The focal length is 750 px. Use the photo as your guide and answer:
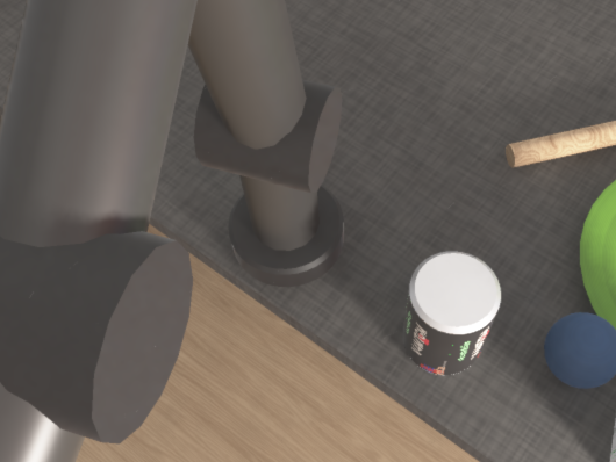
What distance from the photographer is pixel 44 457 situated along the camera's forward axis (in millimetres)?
291

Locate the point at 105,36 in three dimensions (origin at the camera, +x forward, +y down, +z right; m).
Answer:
(0.290, -0.074, -0.077)

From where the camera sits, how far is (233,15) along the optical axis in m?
0.415

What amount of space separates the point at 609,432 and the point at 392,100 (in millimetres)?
413

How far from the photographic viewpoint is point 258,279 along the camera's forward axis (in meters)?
0.734

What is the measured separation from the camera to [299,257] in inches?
28.04

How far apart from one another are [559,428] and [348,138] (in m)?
0.367

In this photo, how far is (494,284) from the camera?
0.605 meters

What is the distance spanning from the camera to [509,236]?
750 millimetres

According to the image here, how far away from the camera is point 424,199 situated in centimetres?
77.7

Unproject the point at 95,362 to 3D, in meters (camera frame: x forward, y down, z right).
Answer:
(0.269, 0.047, -0.075)

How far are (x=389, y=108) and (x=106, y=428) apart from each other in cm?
60.9

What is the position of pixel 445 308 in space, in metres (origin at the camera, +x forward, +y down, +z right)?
(0.598, 0.062, 0.110)

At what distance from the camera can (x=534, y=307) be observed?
0.711 meters

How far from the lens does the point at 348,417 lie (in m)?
1.544
